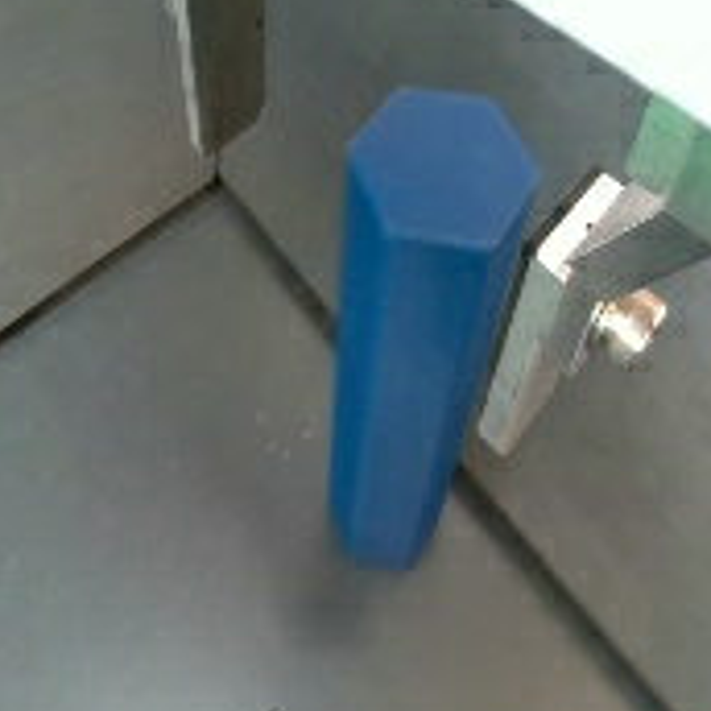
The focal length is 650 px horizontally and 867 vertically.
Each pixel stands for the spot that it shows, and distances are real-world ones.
The estimated distance from the spot at pixel [522, 580] to the spot at pixel [448, 212] is 0.161m.
The distance from the camera to the spot at pixel [303, 2] comes out to 0.345m.
The spot at pixel [394, 398] is at a depth of 0.202m.
From the lens, the spot at pixel [155, 671] is about 0.252m away.
